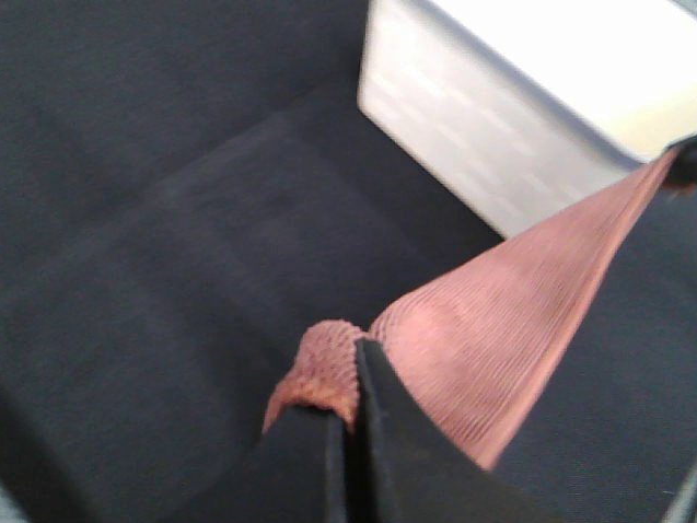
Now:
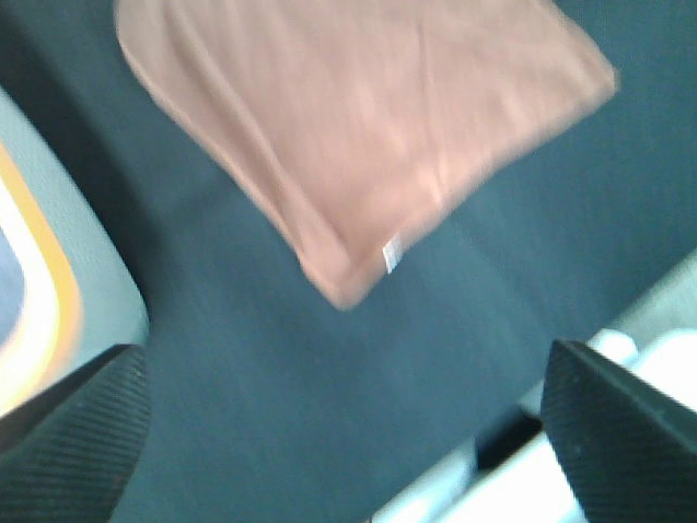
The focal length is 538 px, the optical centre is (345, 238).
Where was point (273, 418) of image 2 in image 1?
out of view
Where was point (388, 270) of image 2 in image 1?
out of view
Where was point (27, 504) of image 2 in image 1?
on the gripper
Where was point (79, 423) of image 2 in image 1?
on the gripper
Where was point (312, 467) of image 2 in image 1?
out of view
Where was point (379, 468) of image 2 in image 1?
out of view
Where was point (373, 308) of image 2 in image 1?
out of view
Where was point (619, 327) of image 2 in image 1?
out of view
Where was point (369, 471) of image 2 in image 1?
out of view
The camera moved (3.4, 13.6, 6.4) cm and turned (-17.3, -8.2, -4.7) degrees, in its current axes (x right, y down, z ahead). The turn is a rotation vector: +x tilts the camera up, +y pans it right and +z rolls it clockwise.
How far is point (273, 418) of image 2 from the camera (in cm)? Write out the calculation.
In image 1: out of view, so can't triangulate
Depth by eye ≈ 42.0 cm
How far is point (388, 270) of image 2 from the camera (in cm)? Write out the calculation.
In image 1: out of view, so can't triangulate
Depth by eye ≈ 44.5 cm
